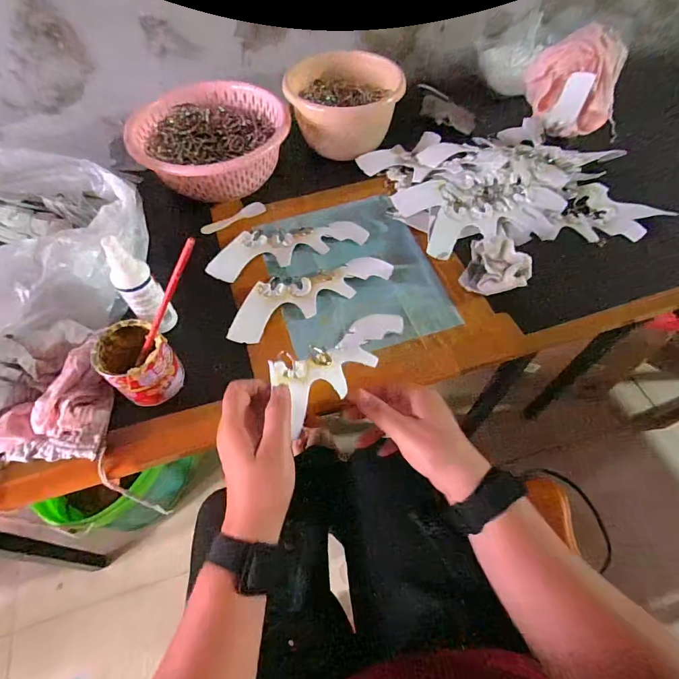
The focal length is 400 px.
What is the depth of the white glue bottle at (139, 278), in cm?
42.0
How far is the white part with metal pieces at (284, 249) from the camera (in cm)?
53.7
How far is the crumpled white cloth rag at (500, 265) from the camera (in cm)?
48.2
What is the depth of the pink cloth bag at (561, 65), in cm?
60.1
